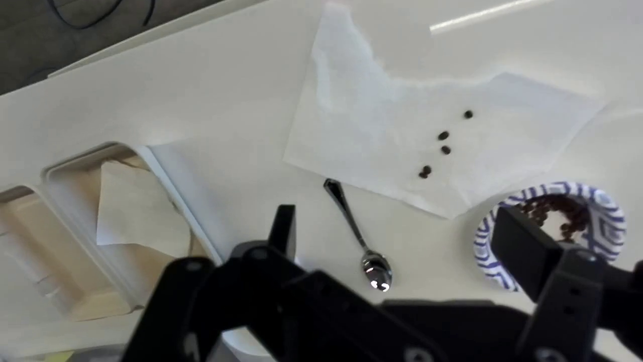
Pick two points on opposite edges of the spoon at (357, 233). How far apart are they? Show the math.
Real size ≈ 16.3 cm
Edge pixels: (328, 179), (388, 289)
Size in the image = √((388 − 328)² + (289 − 179)²) = 125 px
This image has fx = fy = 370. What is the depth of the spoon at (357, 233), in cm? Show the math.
Depth = focal length × real size ÷ size in the image = 370 × 16.3 ÷ 125 = 48.2 cm
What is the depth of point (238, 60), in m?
0.387
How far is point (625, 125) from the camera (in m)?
0.364
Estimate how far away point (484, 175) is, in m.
0.407
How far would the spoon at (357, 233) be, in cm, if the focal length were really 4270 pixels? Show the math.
Depth = focal length × real size ÷ size in the image = 4270 × 16.3 ÷ 125 = 556.8 cm
